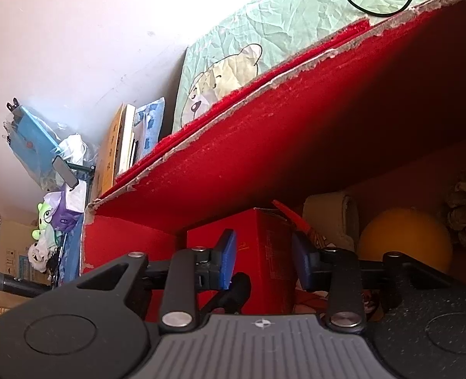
In the real scene, the orange ball at pixel x=405, y=239 and pixel x=305, y=69 are separated by 98 mm, point to point.
From the viewpoint, pixel x=38, y=137 is farther than pixel x=220, y=111 by approximately 517 mm.
The camera sees the orange ball at pixel x=405, y=239 at a depth of 127 mm.
